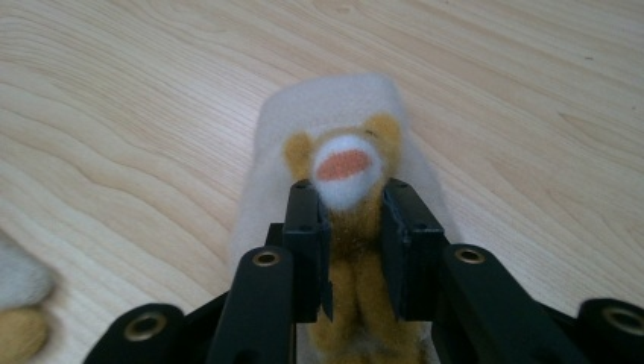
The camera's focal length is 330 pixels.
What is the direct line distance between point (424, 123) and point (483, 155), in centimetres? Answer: 3.8 cm
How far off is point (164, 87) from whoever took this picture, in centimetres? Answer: 20.2 cm
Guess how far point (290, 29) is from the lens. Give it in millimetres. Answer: 226 mm
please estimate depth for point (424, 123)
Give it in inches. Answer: 7.7 in
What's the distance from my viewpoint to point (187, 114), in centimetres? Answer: 19.3 cm
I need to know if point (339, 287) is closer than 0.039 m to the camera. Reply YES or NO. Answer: NO
